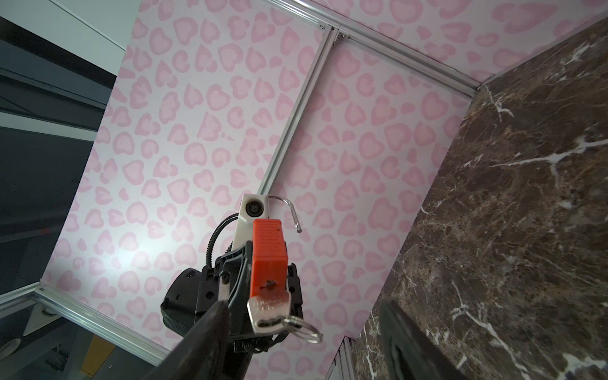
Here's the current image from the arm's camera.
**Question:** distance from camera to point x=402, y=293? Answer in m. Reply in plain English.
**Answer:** Close to 0.46 metres.

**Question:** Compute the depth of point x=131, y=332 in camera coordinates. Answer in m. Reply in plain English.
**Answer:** Close to 0.66 metres.

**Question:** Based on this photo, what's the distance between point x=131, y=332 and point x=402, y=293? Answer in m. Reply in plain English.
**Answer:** Close to 0.80 metres.

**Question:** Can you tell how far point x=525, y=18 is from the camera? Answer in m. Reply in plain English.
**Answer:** Depth: 0.37 metres.

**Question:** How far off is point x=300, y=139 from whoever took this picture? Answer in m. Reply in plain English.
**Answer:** About 0.62 metres.

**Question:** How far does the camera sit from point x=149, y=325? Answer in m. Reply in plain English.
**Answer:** About 0.66 metres.

